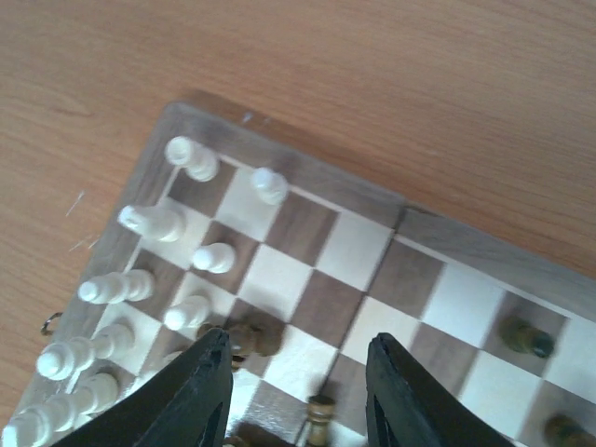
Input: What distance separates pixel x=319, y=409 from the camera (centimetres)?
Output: 16.7
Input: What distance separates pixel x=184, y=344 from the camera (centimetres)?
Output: 18.9
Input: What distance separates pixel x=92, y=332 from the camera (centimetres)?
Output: 19.6
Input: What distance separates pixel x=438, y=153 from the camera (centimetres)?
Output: 20.8
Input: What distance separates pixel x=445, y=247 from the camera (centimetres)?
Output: 17.7
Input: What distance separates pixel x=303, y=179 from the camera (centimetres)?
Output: 19.0
